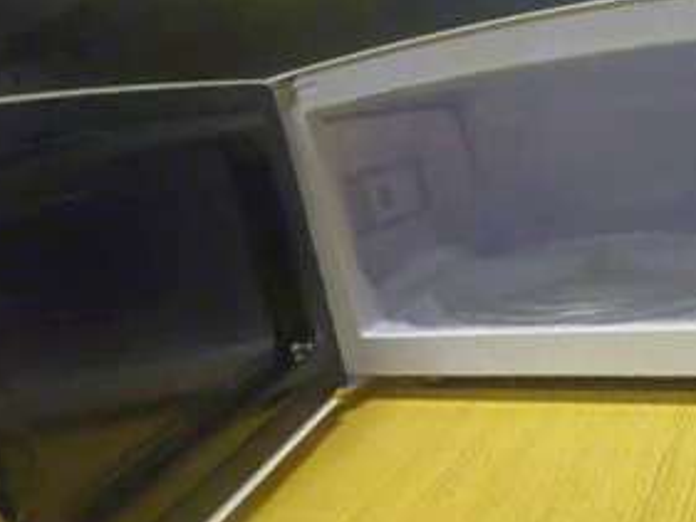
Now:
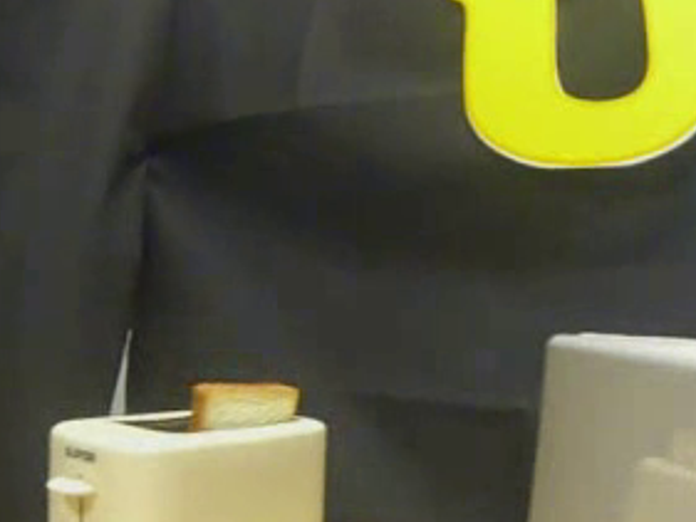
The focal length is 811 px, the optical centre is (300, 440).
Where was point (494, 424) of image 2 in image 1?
hidden
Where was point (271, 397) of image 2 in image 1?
hidden
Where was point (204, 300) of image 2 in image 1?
hidden
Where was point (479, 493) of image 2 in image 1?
hidden
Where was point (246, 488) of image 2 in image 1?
hidden
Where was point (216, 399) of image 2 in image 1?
hidden
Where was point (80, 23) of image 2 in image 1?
out of view
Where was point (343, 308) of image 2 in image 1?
hidden
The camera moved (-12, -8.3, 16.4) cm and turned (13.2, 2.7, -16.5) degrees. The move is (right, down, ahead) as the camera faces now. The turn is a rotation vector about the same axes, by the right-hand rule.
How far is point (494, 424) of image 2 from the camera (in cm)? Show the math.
Same point in image 1: hidden, so can't triangulate
Depth: about 75.1 cm
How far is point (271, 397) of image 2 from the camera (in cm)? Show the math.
Same point in image 1: hidden, so can't triangulate
Depth: about 59.9 cm
